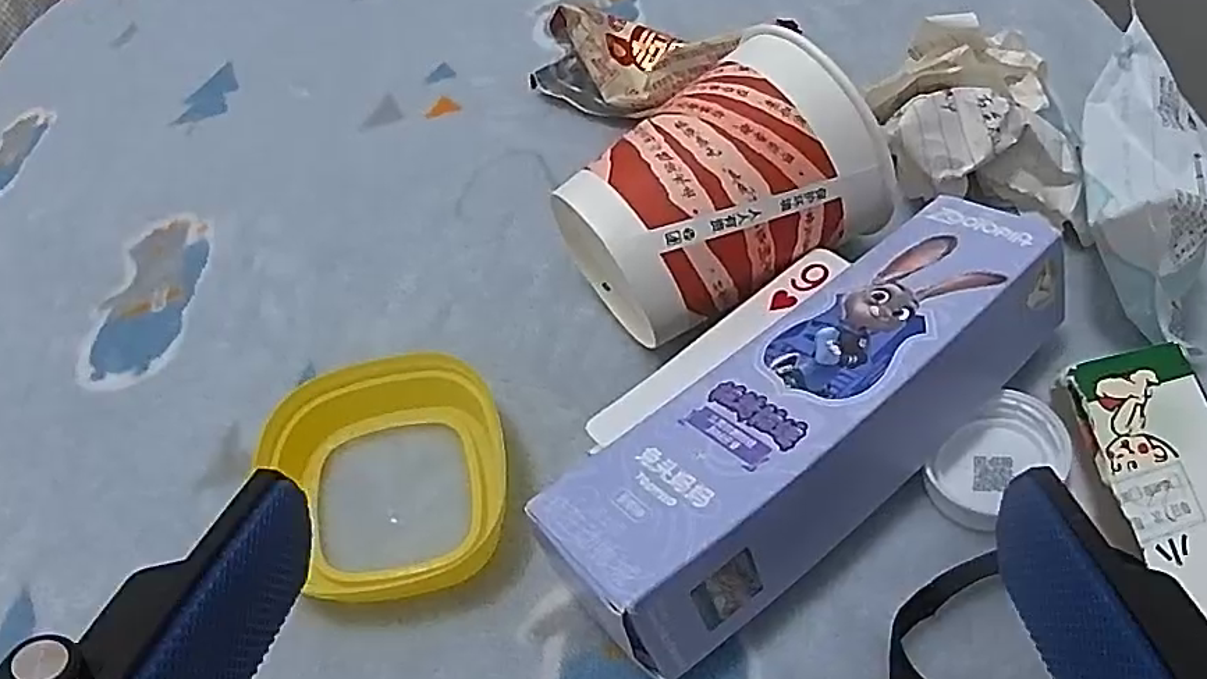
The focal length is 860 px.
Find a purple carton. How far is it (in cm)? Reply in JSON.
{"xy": [684, 529], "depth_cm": 16.8}
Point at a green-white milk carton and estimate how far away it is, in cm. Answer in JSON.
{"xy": [1171, 466], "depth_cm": 17.3}
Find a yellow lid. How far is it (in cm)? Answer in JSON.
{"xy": [351, 404], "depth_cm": 23.7}
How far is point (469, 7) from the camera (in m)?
0.413
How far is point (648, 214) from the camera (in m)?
0.218
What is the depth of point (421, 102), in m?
0.358
